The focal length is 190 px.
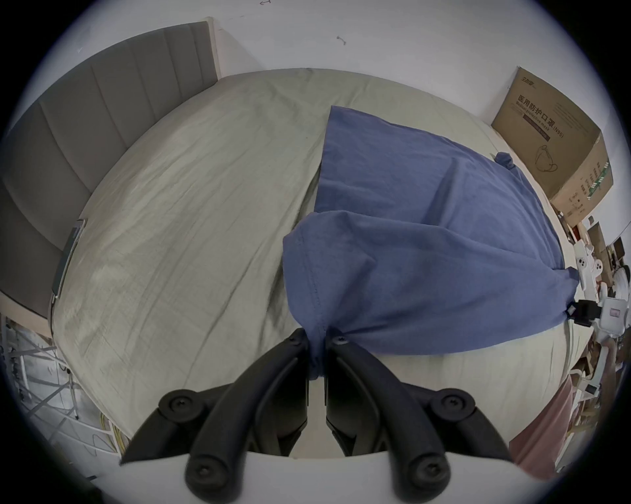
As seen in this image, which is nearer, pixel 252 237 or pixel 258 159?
pixel 252 237

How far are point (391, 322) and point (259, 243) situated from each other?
127mm

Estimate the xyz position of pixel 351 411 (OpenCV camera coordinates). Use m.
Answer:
(0.015, 0.069, 0.060)

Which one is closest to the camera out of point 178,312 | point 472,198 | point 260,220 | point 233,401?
point 233,401

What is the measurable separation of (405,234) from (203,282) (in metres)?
0.183

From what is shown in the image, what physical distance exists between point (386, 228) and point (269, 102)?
1.269 ft

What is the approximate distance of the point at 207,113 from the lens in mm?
307

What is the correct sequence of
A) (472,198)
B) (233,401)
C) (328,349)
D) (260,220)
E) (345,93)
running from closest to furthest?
1. (233,401)
2. (328,349)
3. (260,220)
4. (472,198)
5. (345,93)

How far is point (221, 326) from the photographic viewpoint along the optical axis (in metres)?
0.124

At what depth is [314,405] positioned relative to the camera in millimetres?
103

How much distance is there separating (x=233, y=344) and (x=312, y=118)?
1.128 feet

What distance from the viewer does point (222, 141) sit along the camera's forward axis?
23.7 cm

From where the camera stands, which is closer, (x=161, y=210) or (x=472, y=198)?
(x=161, y=210)

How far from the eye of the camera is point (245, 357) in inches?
4.53

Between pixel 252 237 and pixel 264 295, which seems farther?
pixel 252 237

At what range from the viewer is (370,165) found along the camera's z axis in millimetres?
216

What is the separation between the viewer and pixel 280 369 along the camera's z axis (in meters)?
0.067

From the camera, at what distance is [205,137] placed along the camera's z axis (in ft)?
0.815

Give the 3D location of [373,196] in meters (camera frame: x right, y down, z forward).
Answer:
(0.063, -0.061, 0.190)

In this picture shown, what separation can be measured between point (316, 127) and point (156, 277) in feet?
0.977

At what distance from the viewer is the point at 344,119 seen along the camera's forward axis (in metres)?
0.279

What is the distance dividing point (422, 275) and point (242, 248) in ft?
0.526

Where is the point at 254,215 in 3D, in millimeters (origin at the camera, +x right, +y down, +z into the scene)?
(-59, -37, 172)
